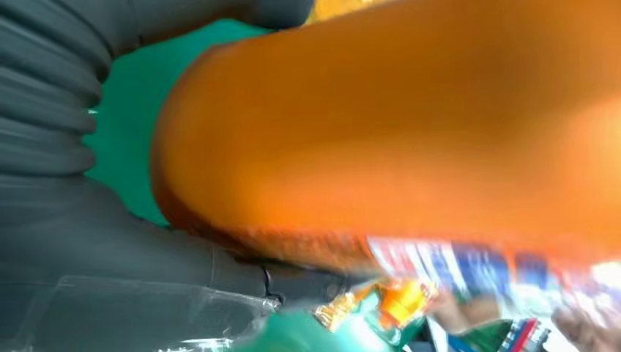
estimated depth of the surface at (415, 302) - 0.527m.
